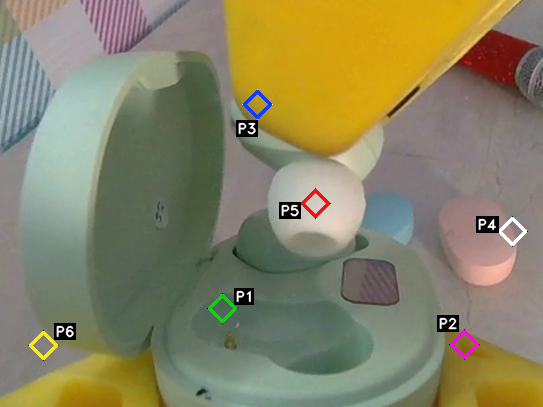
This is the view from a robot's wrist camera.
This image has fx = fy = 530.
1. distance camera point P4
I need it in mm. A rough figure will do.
About 313 mm.
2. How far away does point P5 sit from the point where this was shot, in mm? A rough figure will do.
About 63 mm.
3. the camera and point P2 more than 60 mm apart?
Yes.
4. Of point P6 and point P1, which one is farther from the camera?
Point P6.
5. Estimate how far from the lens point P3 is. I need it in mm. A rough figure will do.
About 61 mm.
